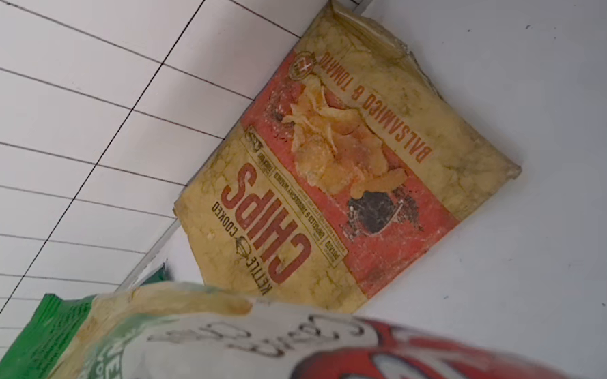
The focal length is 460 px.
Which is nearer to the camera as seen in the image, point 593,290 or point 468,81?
point 593,290

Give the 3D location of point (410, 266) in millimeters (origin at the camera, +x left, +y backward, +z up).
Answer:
(-72, -399, -52)

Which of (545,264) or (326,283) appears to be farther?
(326,283)

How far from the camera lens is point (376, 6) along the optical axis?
17.19 inches

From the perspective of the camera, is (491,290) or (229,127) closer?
(491,290)

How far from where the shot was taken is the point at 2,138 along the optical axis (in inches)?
14.69

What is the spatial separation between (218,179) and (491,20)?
0.895 ft

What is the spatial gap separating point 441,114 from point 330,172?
9.6 cm

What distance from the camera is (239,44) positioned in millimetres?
431

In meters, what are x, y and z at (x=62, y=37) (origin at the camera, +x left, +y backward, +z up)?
(0.195, -0.332, 0.117)

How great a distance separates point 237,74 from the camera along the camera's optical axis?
1.504ft

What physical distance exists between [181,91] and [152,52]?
5.7 cm

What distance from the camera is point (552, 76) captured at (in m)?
0.359

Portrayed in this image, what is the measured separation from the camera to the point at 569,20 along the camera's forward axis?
35.5 centimetres

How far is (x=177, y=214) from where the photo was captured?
21.44 inches

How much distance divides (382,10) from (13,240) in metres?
0.459

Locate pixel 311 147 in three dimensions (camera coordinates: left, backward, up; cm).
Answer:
(-0.3, -44.1, 3.7)

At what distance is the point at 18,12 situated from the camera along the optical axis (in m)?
0.299

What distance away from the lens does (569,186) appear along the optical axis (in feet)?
1.137

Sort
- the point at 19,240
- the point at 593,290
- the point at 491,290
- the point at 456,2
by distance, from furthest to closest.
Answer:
1. the point at 19,240
2. the point at 456,2
3. the point at 491,290
4. the point at 593,290

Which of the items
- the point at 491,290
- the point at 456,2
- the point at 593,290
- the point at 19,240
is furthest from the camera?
the point at 19,240

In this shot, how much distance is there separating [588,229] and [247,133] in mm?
269

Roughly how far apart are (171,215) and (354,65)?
299 millimetres
